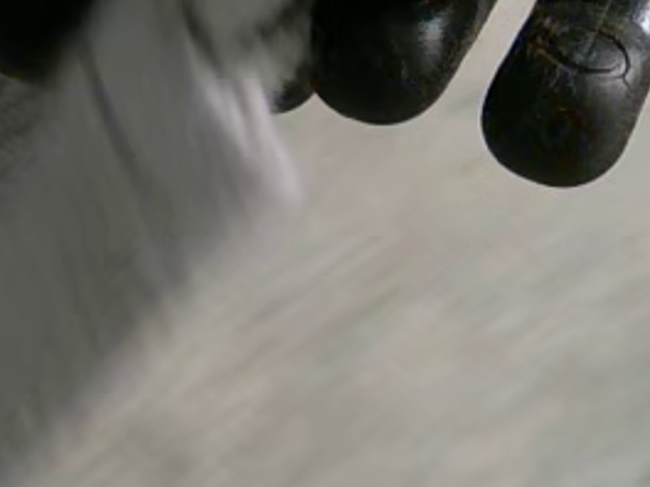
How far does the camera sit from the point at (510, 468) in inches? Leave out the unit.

23.3

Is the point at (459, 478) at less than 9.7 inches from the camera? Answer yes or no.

No.

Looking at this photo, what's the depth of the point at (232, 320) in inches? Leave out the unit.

22.0

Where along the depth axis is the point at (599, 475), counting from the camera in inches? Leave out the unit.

23.9

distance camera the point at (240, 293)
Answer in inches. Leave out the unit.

22.3

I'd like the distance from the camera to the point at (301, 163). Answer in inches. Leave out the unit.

23.5

